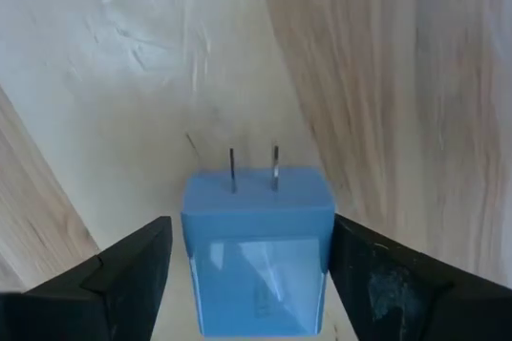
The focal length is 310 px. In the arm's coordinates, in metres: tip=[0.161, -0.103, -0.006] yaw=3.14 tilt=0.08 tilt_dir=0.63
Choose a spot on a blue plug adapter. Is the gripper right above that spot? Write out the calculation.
Blue plug adapter: at (255, 247)
Spot straight below the gripper: (250, 225)
Gap right in the picture ≈ 0.002 m
Gap up in the picture ≈ 0.002 m
Picture right, in the arm's axes = (cos(yaw), sin(yaw)) = (cos(3.14), sin(3.14)) = (-1.000, 0.002)
Picture up, in the arm's axes = (-sin(yaw), cos(yaw)) = (-0.002, -1.000)
Move = gap right × picture right + gap up × picture up = 0.002 × (-1.000, 0.002) + 0.002 × (-0.002, -1.000) = (-0.002, -0.002) m
Target = tip + move = (0.161, -0.103) + (-0.002, -0.002) = (0.159, -0.105) m
Distance to move = √((-0.002)² + (-0.002)²) = 0.003 m
Lined up (within 0.02 m)? 0.003 < 0.02, so yes
